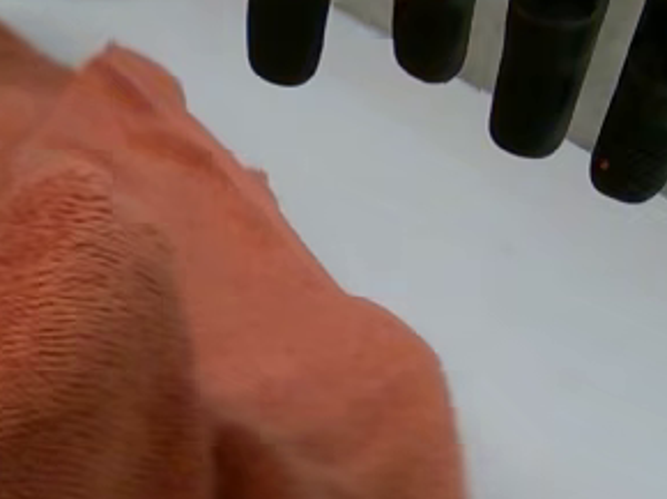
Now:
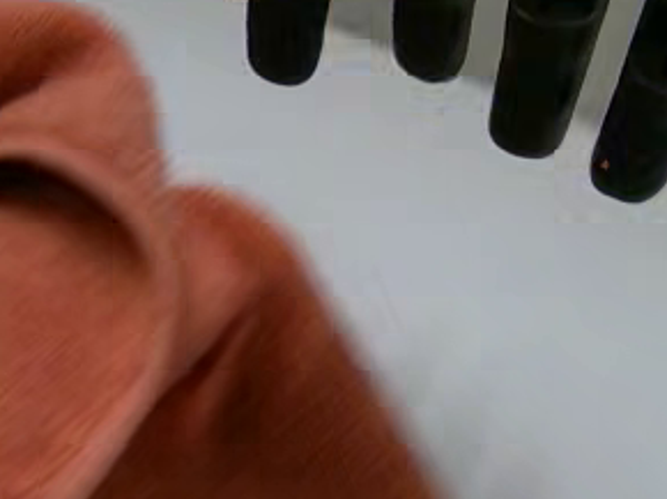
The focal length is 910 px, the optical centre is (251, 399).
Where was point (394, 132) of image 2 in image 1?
[638, 264]
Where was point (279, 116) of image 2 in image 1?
[539, 233]
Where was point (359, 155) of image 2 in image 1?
[610, 284]
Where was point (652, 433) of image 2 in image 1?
out of view
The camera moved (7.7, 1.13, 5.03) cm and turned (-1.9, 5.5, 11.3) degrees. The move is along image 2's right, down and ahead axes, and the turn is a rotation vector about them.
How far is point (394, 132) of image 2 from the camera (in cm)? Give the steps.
In image 1: (638, 264)
Lens distortion: small
Corrected for the turn = (638, 264) rotated by (1.9, -5.5, -11.3) degrees = (506, 175)
Shift in x = 506 - 394 = 112 px
Pixels from centre = 506 - 251 = 255 px
Depth = (focal length * move right - pixels from centre * move ahead) / shift = (910 * 7.7 - 255 * 5.03) / 112 = (7007 - 1282.65) / 112 = 5724.35 / 112 = 51.1 cm
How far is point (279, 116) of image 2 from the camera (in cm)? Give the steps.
In image 1: (539, 233)
Lens distortion: small
Corrected for the turn = (539, 233) rotated by (1.9, -5.5, -11.3) degrees = (408, 162)
Shift in x = 408 - 279 = 129 px
Pixels from centre = 408 - 251 = 157 px
Depth = (focal length * move right - pixels from centre * move ahead) / shift = (910 * 7.7 - 157 * 5.03) / 129 = (7007 - 789.71) / 129 = 6217.29 / 129 = 48.2 cm
